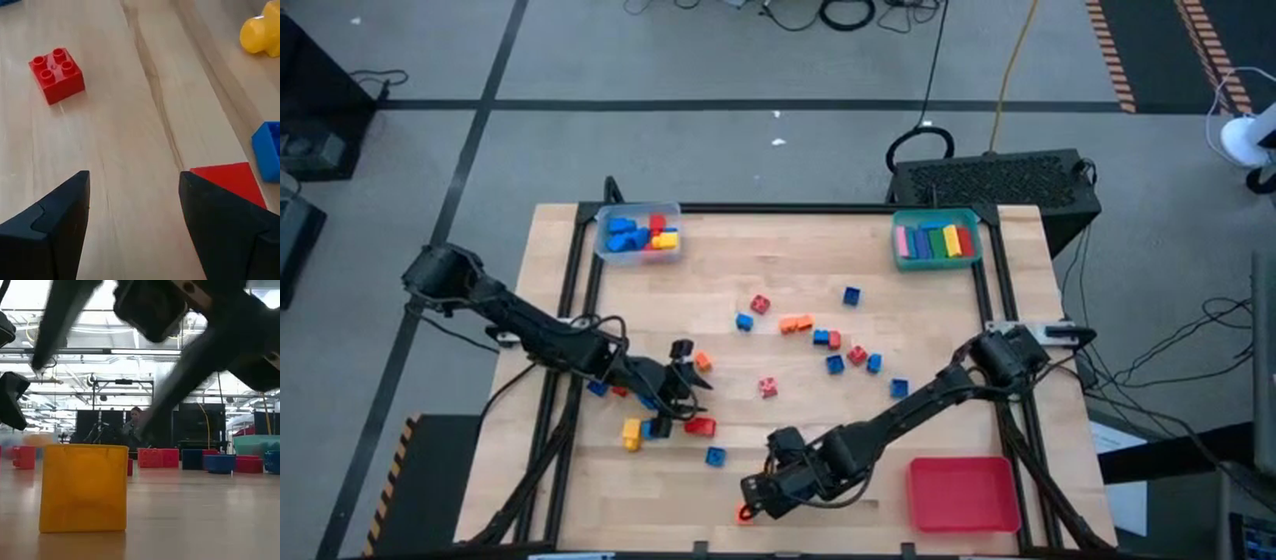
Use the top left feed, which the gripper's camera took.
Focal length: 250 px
[INFO] the red block near 57,74 aperture needed: 3.1 centimetres.
